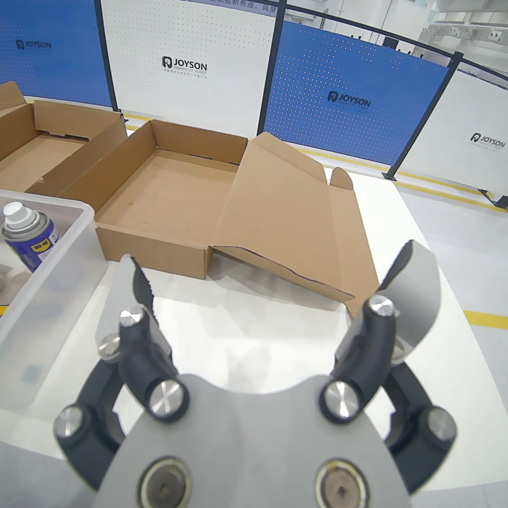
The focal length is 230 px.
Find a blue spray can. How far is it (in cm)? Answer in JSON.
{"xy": [29, 232], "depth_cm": 20.9}
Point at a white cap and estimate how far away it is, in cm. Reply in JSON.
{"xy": [19, 216], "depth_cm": 20.0}
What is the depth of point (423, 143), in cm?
208.1
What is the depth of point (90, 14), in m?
1.669
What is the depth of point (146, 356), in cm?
7.0
